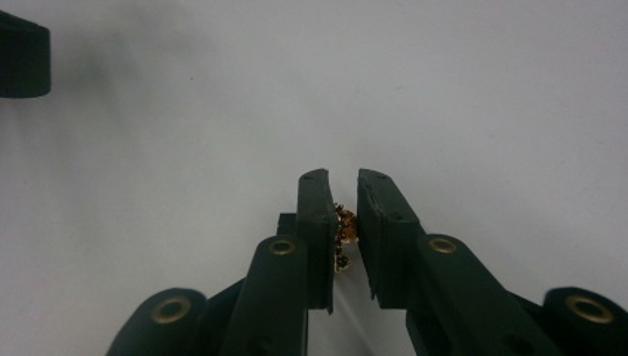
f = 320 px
Which is at a greater distance from the camera, the spot at (114, 206) or the spot at (145, 39)?
A) the spot at (114, 206)
B) the spot at (145, 39)
B

Which is at a greater distance from the camera, the spot at (400, 162) or the spot at (461, 33)?
A) the spot at (461, 33)
B) the spot at (400, 162)
A

Which is at a greater distance from the camera, the spot at (412, 123) or the spot at (308, 192)?
A) the spot at (412, 123)
B) the spot at (308, 192)
A

Give an estimate of the distance between the spot at (308, 192) and the spot at (461, 33).
A) 14.1 centimetres
B) 27.9 centimetres
C) 19.8 centimetres
A

